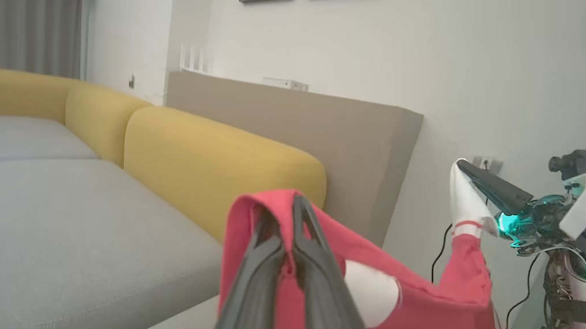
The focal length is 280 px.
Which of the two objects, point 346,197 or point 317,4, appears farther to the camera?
point 317,4

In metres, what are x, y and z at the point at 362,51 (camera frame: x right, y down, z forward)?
(0.313, -0.511, 1.300)

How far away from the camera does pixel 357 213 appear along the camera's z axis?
1026 mm

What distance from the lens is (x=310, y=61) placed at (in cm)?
146.5

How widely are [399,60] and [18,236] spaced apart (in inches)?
56.04

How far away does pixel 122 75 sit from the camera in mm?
2372

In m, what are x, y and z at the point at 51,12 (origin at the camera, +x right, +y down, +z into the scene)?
(-2.428, -1.537, 2.725)

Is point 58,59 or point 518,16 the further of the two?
point 58,59

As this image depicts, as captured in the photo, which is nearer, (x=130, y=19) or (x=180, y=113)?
(x=180, y=113)

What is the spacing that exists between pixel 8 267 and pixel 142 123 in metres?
0.980

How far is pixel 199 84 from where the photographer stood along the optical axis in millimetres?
1663

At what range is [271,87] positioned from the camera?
1.296 m

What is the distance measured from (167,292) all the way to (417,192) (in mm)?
963

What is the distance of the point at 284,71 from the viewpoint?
1566mm

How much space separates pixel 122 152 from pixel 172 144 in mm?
583

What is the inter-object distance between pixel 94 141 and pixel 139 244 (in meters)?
1.436

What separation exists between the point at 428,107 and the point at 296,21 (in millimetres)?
847

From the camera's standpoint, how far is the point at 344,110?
1075 mm

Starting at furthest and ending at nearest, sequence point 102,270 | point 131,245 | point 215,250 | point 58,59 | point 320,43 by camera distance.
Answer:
1. point 58,59
2. point 320,43
3. point 215,250
4. point 131,245
5. point 102,270

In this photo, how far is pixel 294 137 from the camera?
1213 millimetres

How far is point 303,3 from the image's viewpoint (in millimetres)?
1509

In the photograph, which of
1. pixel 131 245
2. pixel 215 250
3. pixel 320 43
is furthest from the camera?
pixel 320 43

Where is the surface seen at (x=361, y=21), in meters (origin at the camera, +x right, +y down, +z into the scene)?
(0.309, -0.652, 1.308)
